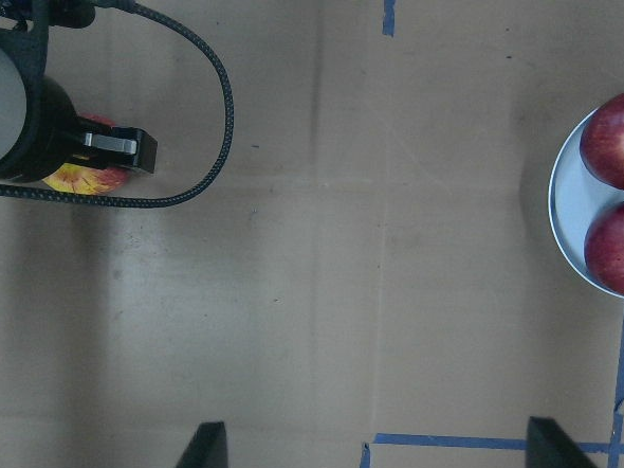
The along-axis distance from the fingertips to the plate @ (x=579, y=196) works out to 290 mm.
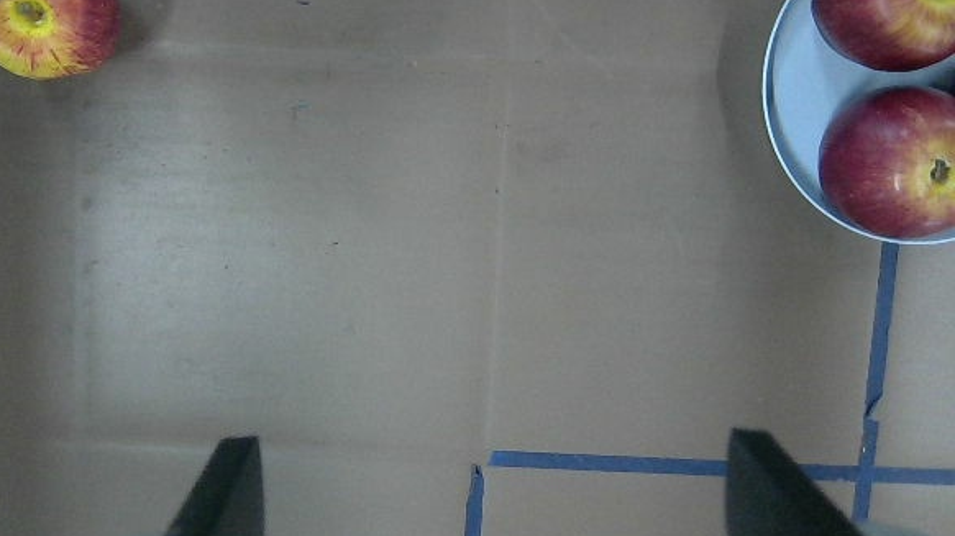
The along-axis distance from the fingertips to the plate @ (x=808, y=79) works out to 286 mm.
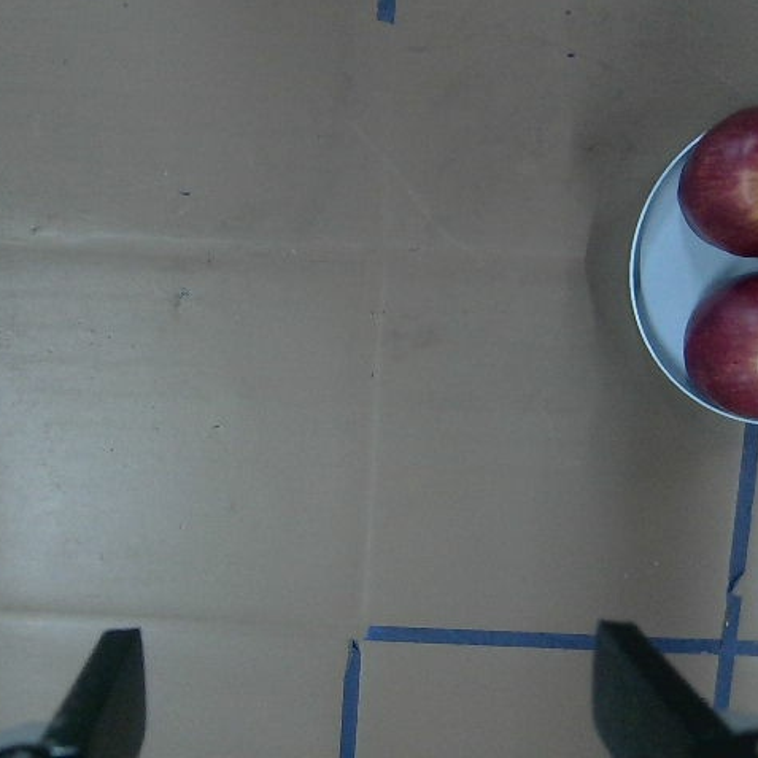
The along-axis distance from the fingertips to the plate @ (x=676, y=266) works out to 286 mm.
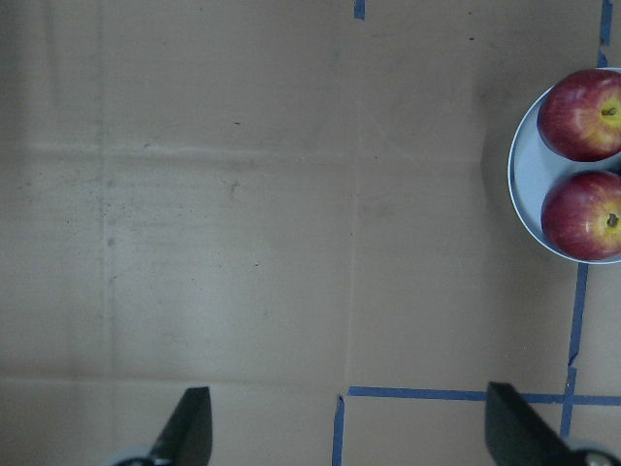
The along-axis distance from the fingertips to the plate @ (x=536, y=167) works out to 287 mm.
